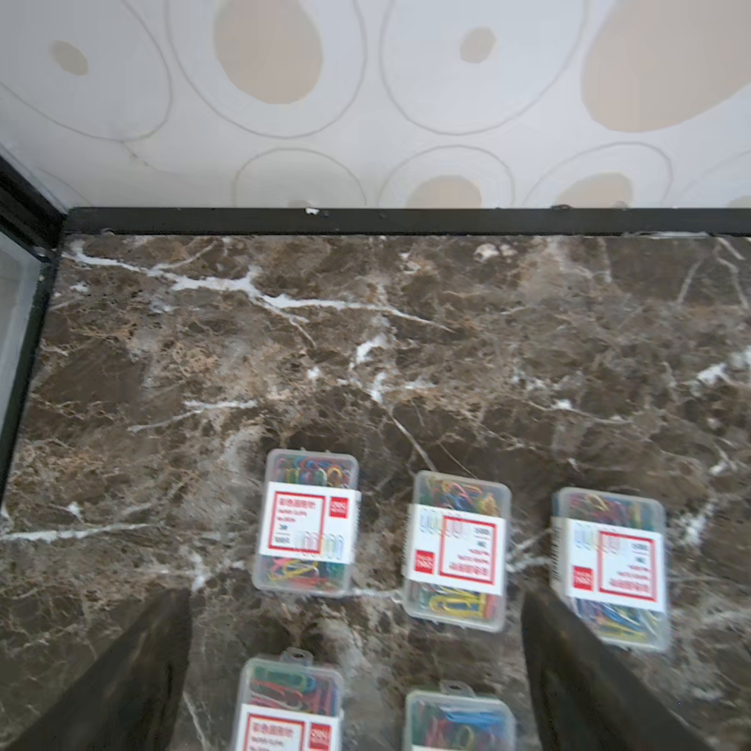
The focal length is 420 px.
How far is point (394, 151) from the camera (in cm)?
28.3
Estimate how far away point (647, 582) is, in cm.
21.1
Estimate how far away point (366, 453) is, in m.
0.259
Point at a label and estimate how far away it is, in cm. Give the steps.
Location: (453, 541)
Opposite edges: (406, 541), (503, 556)
Span in pixels = √((503 − 406)² + (556 − 541)²) = 98 px
Physical span ≈ 5.0 cm
Depth = focal length × physical span ÷ span in pixels = 420 × 5.0 ÷ 98 = 21.4 cm
